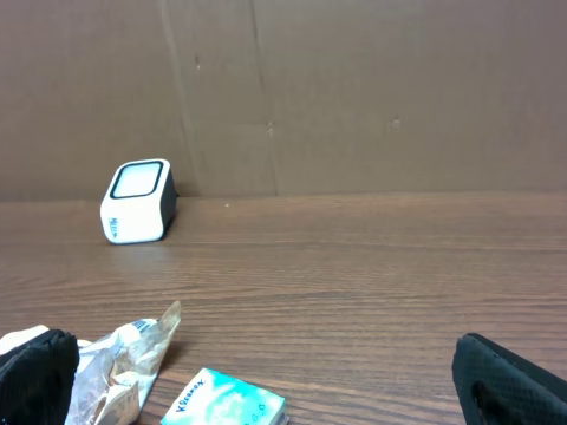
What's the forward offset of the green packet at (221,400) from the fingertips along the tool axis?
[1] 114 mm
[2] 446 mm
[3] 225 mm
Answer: [1] 114 mm
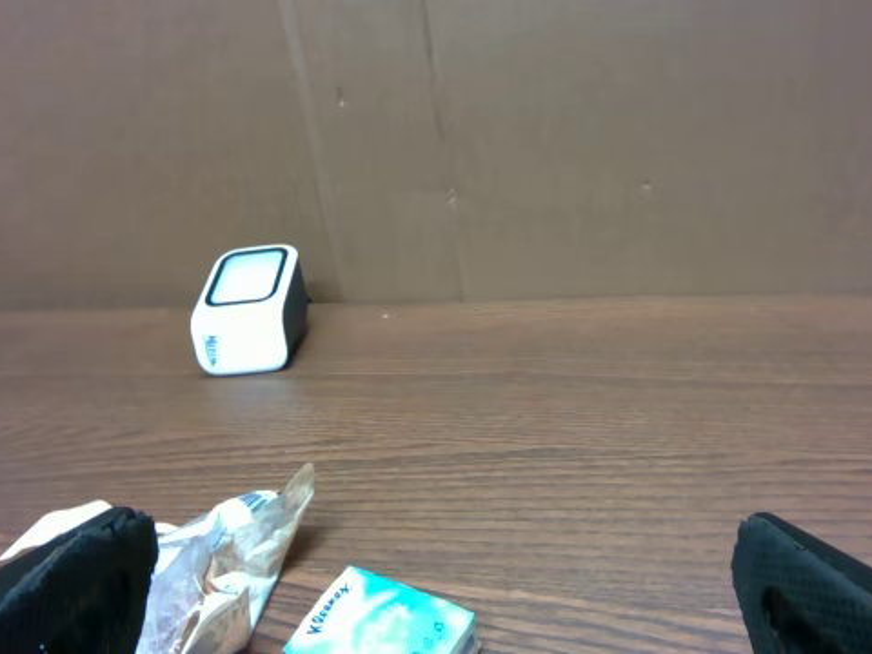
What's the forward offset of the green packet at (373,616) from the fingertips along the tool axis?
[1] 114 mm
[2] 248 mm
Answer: [1] 114 mm
